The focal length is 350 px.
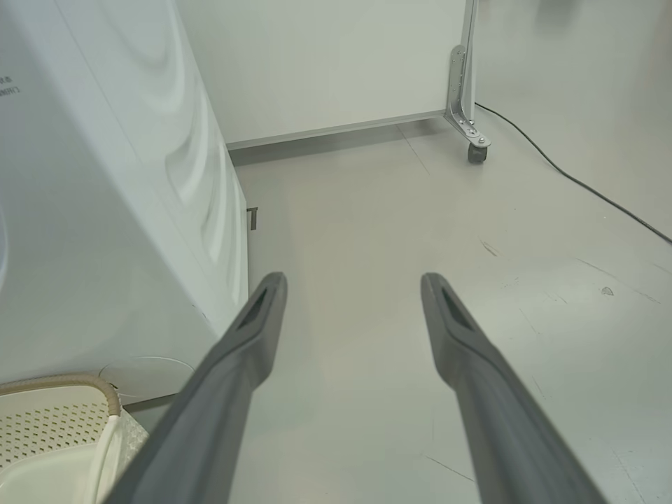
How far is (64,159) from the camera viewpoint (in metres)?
0.24

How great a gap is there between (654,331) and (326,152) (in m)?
0.83

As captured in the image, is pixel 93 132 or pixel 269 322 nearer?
pixel 269 322

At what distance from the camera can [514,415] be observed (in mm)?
64

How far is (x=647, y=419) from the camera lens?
402 millimetres

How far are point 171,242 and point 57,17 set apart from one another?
0.598 feet

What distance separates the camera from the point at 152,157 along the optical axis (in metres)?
0.34

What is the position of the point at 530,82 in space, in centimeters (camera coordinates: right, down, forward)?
(67.0, -58.5, 119.4)

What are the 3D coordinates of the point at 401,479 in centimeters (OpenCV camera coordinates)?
(7.8, 27.3, 38.5)

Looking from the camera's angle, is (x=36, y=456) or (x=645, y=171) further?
(x=645, y=171)

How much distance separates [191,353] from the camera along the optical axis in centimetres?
41.1

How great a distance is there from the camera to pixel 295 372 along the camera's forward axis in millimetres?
506

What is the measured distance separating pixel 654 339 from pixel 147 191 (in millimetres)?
691

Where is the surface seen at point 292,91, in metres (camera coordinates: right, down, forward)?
(-0.104, -0.378, 0.830)

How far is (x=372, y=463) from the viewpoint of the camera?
0.40 metres

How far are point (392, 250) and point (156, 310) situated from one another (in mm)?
445

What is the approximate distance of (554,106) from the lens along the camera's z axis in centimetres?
104.3

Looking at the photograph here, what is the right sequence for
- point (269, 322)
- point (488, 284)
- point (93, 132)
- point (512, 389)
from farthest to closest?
point (488, 284) → point (93, 132) → point (269, 322) → point (512, 389)

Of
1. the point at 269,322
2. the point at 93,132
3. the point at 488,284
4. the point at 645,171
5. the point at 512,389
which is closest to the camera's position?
the point at 512,389

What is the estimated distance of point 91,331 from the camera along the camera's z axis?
0.35 meters

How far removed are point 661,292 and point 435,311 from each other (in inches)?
26.45

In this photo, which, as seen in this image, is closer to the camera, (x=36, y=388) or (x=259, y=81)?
(x=36, y=388)

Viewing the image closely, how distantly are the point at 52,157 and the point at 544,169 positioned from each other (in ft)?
3.01
